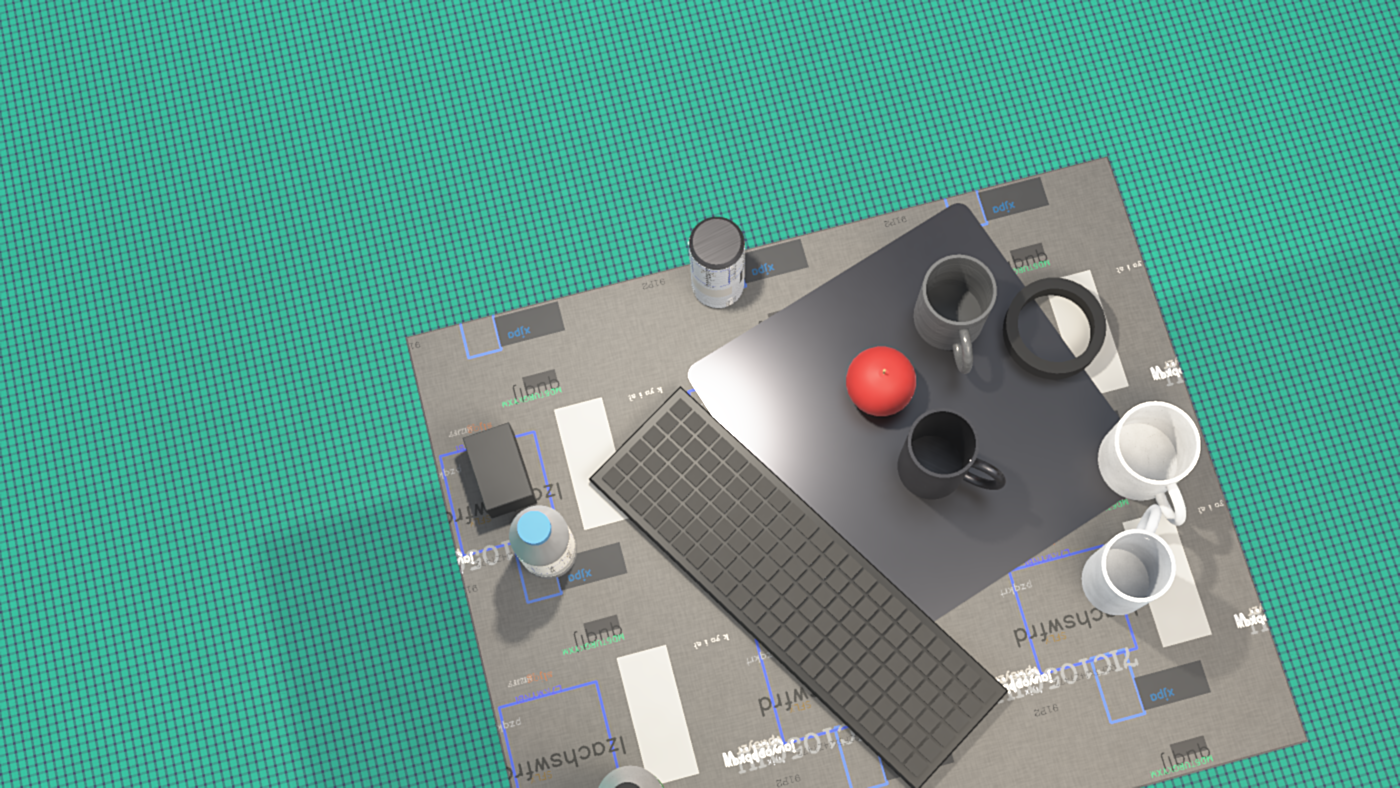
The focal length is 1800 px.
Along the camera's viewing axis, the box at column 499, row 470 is 1.74m out.
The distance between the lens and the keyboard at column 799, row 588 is 1.73m.
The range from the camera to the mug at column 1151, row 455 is 1.77m.
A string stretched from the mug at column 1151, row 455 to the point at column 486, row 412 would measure 0.66m.
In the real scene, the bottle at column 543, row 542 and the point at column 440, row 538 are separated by 1.10m, point to point.
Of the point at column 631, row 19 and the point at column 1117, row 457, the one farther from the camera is the point at column 631, row 19.
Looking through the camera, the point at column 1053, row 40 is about 2.88m away.
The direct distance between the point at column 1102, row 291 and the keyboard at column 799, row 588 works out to 0.43m.
